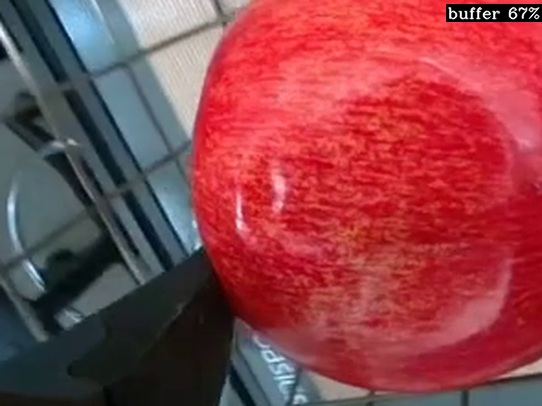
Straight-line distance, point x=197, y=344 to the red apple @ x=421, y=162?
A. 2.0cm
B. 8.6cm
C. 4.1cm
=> C
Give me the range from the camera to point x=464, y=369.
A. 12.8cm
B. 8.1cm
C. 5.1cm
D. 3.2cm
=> B
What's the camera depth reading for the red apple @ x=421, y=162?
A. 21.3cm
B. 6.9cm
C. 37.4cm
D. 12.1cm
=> B
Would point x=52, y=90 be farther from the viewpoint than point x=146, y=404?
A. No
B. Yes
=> B
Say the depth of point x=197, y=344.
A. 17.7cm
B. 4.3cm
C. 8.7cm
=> C
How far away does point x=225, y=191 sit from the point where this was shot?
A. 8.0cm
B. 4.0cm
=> A
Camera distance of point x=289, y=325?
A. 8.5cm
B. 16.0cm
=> A
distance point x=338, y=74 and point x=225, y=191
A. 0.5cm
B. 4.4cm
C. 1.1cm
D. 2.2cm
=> D
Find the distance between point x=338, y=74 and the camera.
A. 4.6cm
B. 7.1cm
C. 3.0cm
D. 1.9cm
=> B
